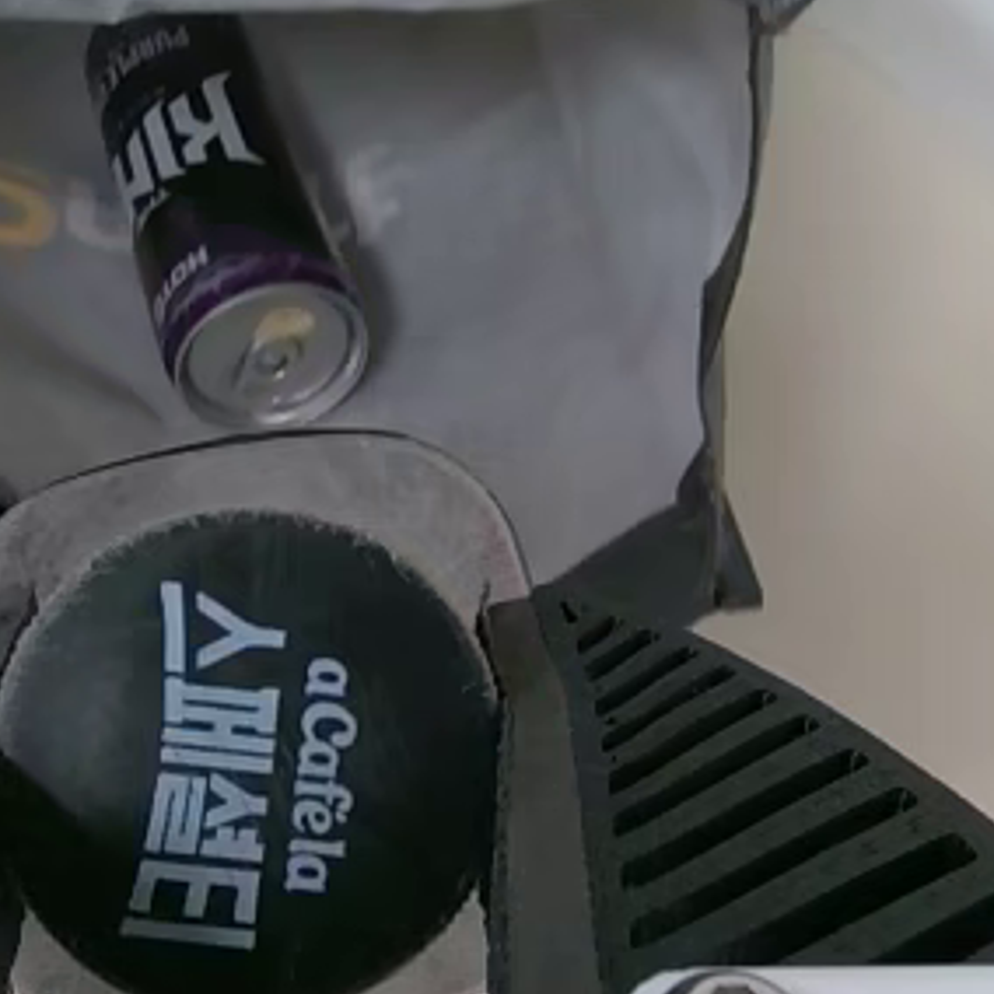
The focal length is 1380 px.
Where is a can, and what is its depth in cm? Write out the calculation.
Location: (253, 295)
Opposite edges: (139, 244), (307, 194)
Size in pixels = sqrt((307 - 139)**2 + (244 - 194)**2) = 175 px
Physical size ~ 4.9 cm
Distance from the camera = focal length * physical size / size in pixels = 1380 * 4.9 / 175 = 38.6 cm
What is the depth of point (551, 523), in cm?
36.7
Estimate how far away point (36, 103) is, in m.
0.442
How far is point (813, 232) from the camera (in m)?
0.465
